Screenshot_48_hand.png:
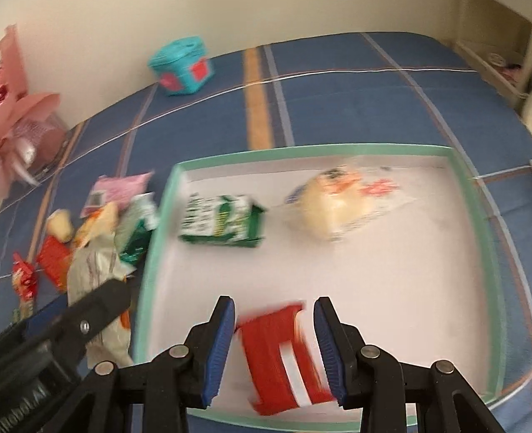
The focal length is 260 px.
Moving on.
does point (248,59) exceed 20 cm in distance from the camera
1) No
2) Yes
2
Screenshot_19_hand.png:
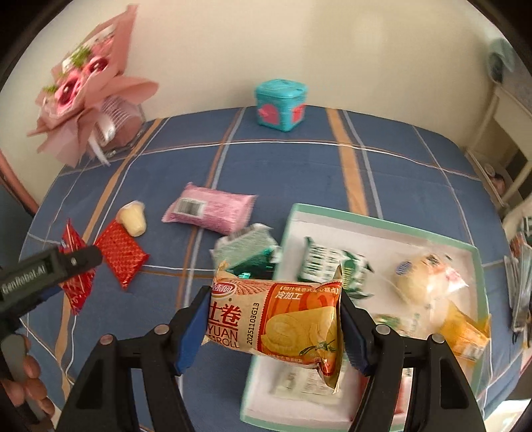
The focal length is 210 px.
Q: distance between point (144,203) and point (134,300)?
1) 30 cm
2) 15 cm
2
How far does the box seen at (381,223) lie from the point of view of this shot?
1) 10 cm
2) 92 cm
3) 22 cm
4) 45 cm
3
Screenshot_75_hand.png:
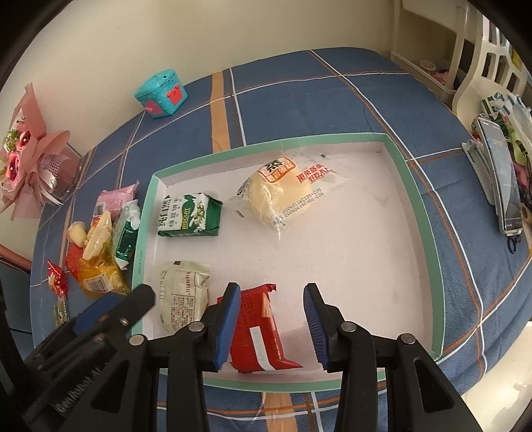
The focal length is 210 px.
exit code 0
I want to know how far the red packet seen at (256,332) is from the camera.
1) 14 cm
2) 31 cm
1
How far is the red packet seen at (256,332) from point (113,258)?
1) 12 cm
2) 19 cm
2
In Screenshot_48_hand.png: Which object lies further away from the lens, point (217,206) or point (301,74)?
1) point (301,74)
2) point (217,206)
1
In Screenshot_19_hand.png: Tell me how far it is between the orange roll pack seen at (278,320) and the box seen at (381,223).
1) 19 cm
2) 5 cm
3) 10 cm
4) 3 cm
1
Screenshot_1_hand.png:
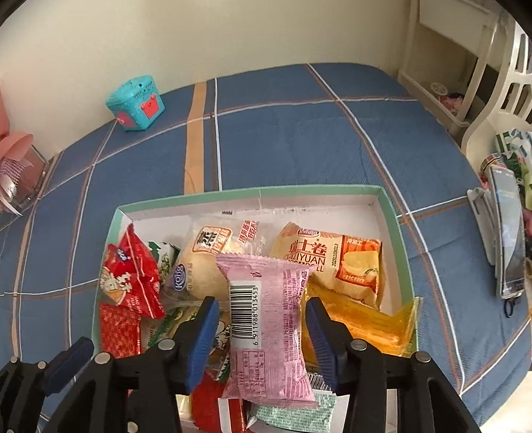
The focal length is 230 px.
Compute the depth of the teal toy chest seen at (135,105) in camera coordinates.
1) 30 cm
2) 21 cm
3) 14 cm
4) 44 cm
1
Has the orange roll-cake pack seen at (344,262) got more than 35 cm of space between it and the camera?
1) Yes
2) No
2
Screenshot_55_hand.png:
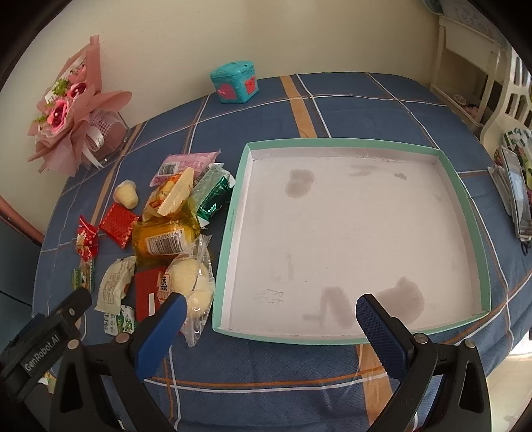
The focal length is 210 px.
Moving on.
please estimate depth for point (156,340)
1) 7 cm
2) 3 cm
1
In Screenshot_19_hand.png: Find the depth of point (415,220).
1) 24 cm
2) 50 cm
1
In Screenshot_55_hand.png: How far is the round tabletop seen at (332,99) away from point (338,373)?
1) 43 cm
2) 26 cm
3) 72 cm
1
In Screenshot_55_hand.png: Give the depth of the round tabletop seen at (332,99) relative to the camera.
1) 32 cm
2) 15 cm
1
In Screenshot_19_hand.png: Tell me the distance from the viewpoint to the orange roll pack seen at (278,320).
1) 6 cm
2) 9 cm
2
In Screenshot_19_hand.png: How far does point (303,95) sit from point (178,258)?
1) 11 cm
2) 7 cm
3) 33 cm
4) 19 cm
3
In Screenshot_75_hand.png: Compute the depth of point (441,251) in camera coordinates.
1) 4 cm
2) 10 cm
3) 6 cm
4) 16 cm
4
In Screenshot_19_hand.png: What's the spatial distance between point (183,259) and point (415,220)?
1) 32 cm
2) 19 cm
1
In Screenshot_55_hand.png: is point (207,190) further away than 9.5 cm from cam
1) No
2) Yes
2
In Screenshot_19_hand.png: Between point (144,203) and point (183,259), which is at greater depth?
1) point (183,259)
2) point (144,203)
2
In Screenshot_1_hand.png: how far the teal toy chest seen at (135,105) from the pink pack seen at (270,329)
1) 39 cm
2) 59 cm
1
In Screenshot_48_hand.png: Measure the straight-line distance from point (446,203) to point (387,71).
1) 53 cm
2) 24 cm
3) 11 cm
2
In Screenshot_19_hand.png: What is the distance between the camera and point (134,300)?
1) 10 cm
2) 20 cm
2
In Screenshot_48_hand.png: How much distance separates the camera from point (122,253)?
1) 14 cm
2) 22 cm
2
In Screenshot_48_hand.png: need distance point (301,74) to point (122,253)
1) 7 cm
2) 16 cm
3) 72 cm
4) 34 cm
4
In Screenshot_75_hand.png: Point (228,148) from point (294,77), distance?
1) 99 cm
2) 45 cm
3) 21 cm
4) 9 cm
3
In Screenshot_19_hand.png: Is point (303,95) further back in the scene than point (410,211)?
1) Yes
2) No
1
